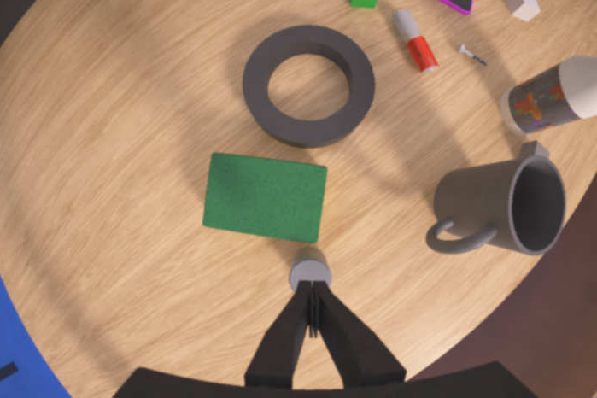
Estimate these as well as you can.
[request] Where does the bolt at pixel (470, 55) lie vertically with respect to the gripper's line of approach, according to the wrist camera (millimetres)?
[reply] up by 208 mm
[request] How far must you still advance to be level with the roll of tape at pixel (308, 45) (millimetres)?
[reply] 80 mm
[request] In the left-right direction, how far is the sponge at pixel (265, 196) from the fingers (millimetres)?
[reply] left by 32 mm
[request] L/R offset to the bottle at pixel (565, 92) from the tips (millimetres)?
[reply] right by 218 mm
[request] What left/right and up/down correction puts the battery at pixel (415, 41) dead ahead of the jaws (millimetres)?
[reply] right by 107 mm, then up by 205 mm
